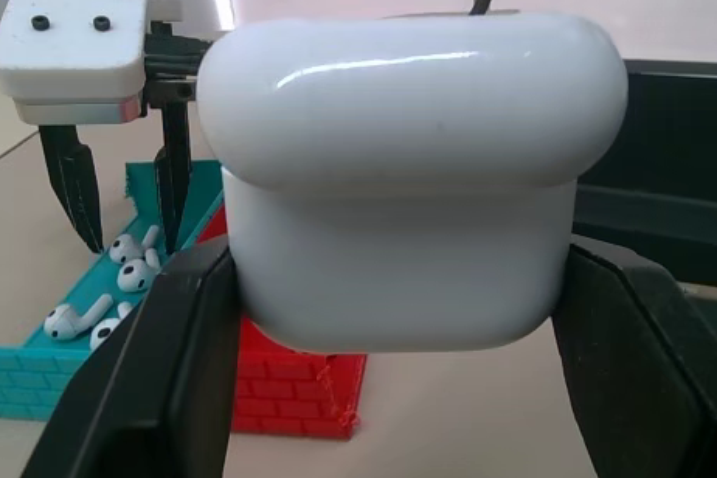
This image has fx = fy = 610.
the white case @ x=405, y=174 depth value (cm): 7
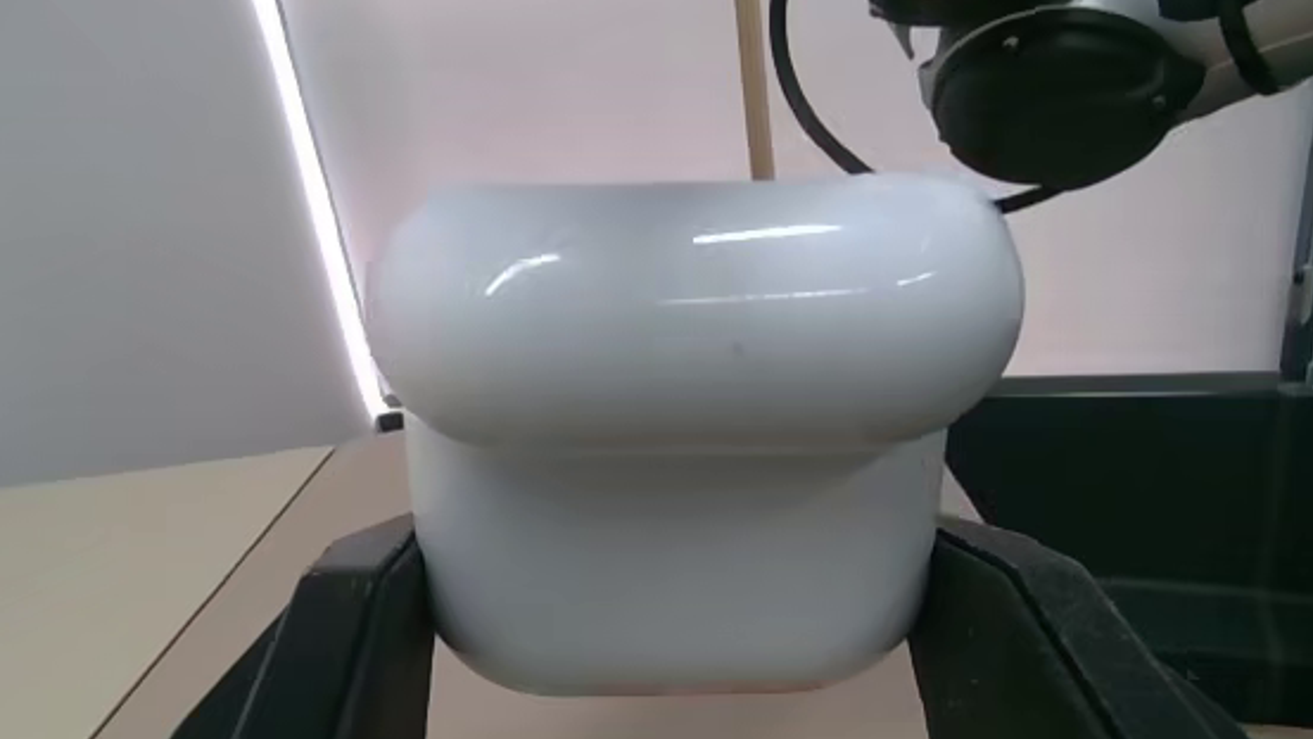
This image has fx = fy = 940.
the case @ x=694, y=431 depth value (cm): 7
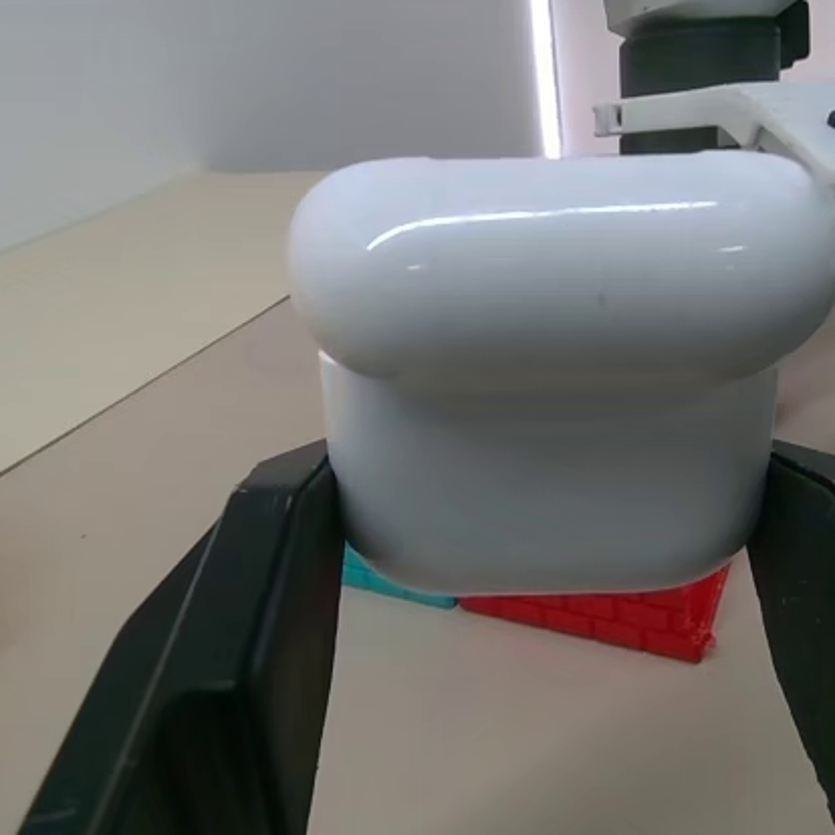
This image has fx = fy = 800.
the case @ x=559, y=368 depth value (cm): 7
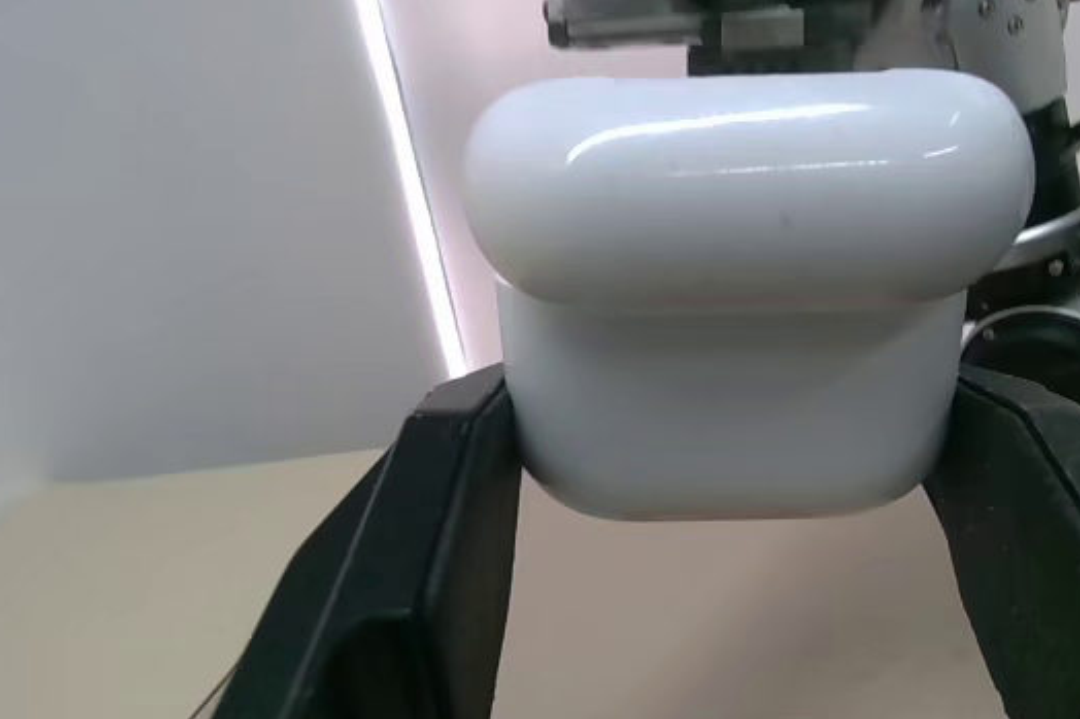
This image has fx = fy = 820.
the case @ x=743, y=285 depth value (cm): 7
